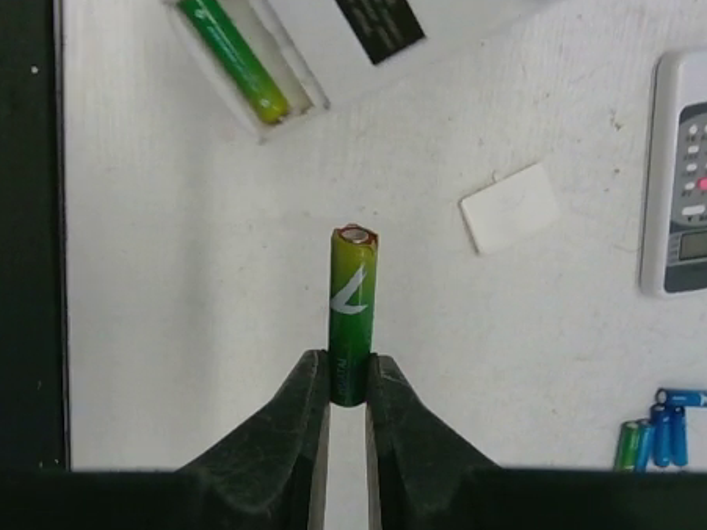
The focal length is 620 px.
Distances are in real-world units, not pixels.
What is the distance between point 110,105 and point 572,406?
299 mm

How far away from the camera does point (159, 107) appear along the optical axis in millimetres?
268

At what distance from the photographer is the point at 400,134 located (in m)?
0.30

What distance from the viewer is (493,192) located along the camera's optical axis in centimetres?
31.3

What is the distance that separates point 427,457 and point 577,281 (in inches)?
11.23

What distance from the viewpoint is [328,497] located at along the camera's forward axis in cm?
34.5

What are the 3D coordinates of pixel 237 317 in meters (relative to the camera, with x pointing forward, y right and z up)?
(0.303, -0.057, -0.026)

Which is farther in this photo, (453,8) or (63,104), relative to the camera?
(63,104)

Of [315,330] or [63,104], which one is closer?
[63,104]

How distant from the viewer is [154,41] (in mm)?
261

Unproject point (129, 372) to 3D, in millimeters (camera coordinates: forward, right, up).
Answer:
(297, -109, -52)

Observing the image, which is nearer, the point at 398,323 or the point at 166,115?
the point at 166,115

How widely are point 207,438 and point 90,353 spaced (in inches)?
2.89

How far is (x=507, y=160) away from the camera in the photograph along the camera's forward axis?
0.31 m

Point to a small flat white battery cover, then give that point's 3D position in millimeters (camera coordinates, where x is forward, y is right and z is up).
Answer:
(511,207), at (316, 81, 29)

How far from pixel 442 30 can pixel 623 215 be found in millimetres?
217

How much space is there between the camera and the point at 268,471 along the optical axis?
7.6 cm

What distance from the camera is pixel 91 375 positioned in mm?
294
